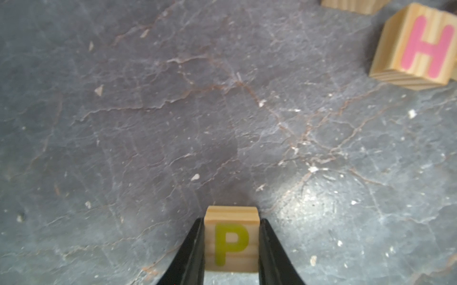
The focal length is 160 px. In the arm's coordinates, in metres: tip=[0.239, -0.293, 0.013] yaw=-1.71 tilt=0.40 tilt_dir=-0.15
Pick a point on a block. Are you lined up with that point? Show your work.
Block: pixel (232, 224)
Where the gripper would land: (230, 228)
Offset right in the picture ≈ 0.000 m
Offset up in the picture ≈ 0.007 m
Picture right, in the arm's axes = (cos(yaw), sin(yaw)) = (cos(-1.71), sin(-1.71)) = (-0.139, -0.990)
Picture up, in the arm's axes = (-sin(yaw), cos(yaw)) = (0.990, -0.139)
Move = offset right * picture right + offset up * picture up = 0.000 * (-0.139, -0.990) + 0.007 * (0.990, -0.139) = (0.007, -0.001) m
Target = tip + move = (0.239, -0.293) + (0.007, -0.001) = (0.246, -0.294) m
Distance to move = sqrt(0.007^2 + (-0.001)^2) = 0.007 m
Lined up (within 0.02 m)? 0.007 < 0.02, so yes
